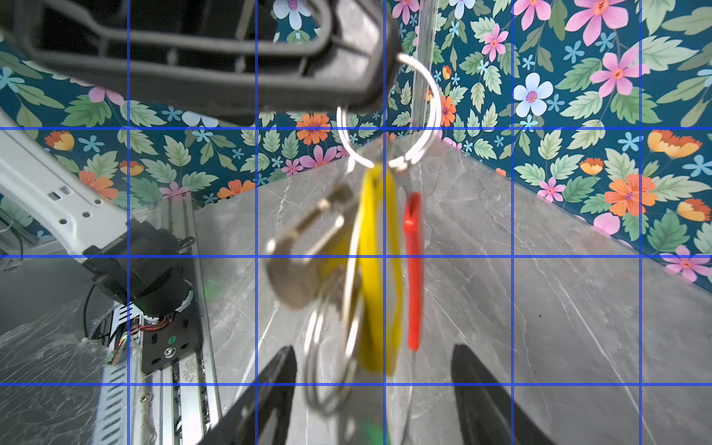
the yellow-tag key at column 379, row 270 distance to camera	6 cm.
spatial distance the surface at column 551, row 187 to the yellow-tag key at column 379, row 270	69 cm.
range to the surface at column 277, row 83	5 cm.
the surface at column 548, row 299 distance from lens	41 cm.
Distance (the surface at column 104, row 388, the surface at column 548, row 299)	65 cm.
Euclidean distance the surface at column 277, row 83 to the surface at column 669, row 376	55 cm.
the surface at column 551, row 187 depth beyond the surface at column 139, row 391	28 cm.
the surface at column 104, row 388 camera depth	33 cm.
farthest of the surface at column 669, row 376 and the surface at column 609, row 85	The surface at column 609, row 85.
